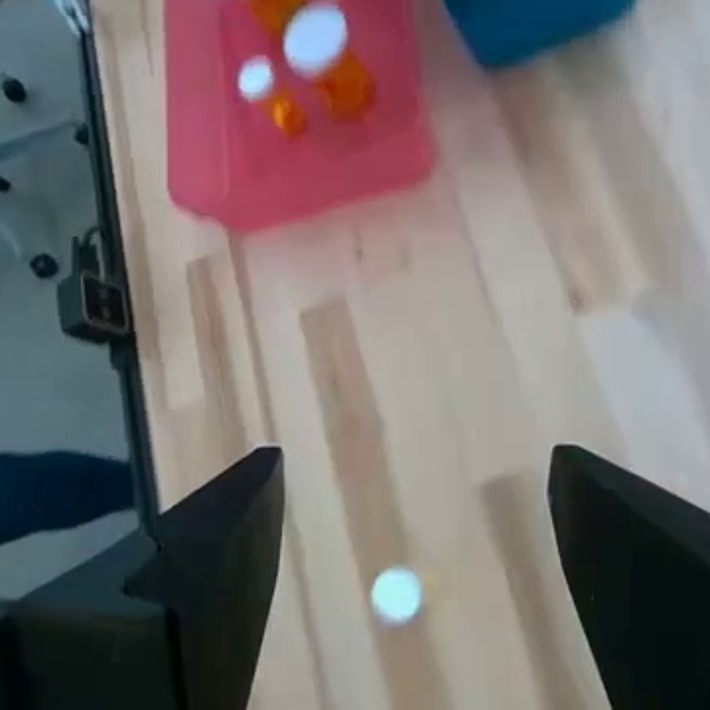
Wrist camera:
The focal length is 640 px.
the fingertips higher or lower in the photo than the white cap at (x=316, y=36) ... lower
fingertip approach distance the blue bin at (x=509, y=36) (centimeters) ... 37.3
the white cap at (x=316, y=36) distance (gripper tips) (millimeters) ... 404
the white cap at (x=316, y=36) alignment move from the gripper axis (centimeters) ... left 3.2; up 11.0
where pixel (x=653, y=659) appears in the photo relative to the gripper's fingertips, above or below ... below
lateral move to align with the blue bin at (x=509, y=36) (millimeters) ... right 97
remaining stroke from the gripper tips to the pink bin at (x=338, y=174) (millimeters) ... 360
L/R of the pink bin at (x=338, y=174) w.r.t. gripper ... left
